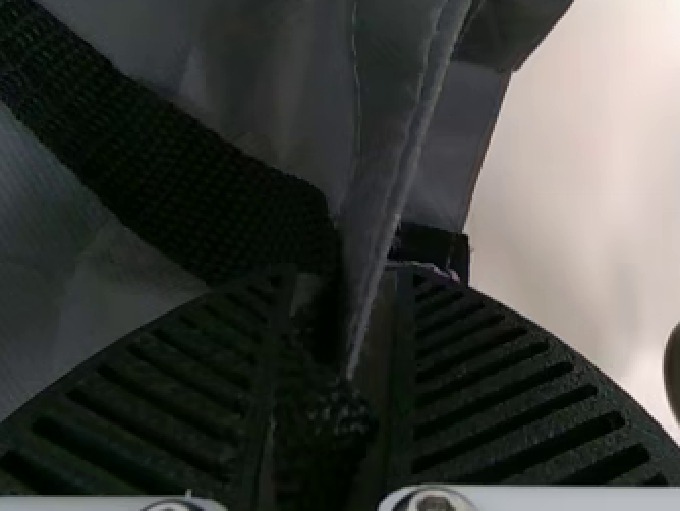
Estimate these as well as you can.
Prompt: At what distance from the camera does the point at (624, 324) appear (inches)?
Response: 15.1 in

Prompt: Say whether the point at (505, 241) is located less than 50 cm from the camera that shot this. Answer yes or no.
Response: yes

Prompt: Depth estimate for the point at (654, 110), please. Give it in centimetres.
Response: 42.5 cm

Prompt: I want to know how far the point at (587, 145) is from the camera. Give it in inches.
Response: 15.8 in

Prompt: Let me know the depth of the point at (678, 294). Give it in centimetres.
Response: 40.0 cm

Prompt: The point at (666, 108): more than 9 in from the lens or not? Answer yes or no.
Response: yes

